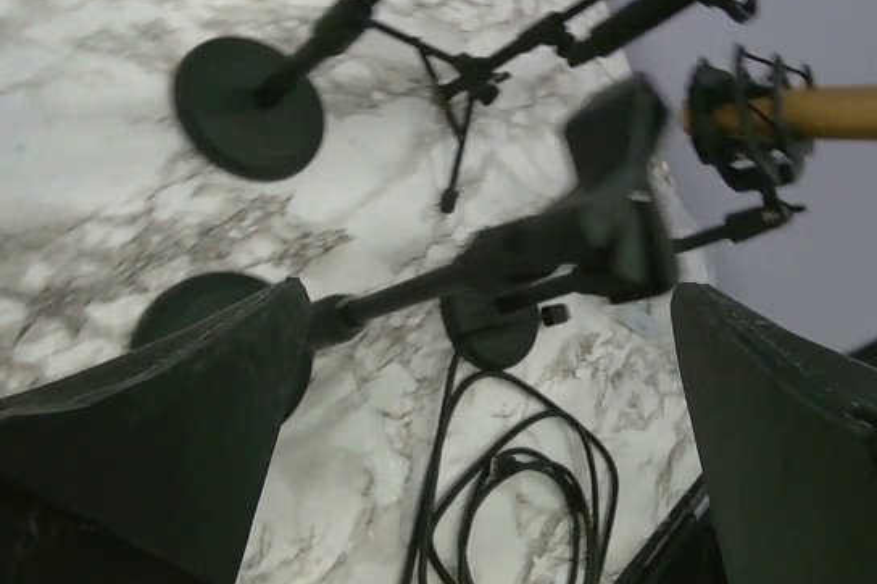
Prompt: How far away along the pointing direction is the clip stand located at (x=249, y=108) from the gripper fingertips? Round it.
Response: That'd be 26 cm.

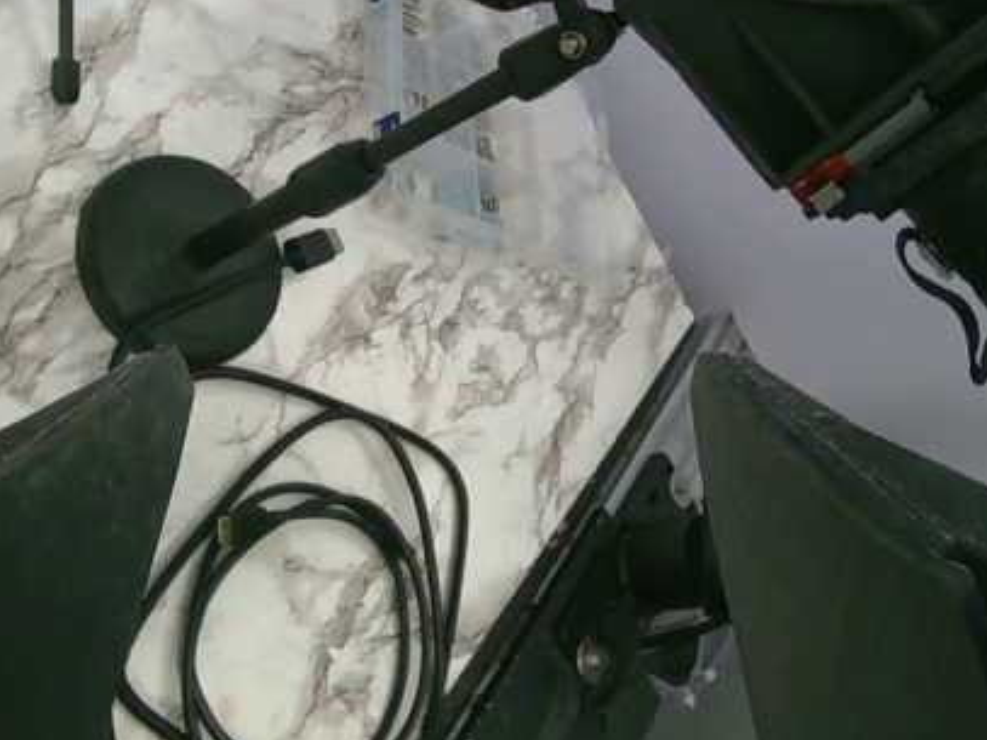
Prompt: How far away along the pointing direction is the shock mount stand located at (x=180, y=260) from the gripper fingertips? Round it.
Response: That'd be 21 cm.

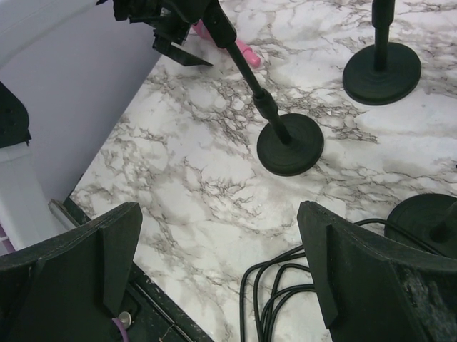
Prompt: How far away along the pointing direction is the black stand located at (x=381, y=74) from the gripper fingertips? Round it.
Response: That'd be 31 cm.

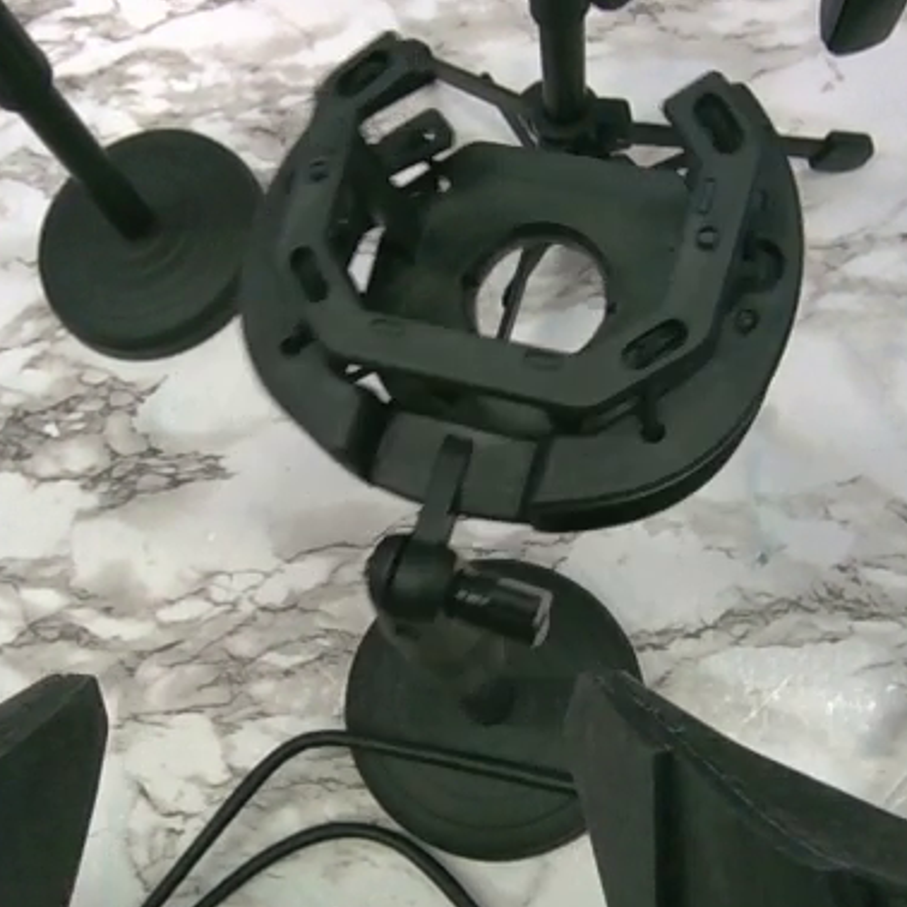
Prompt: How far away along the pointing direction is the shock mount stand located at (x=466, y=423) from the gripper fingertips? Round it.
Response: That'd be 6 cm.

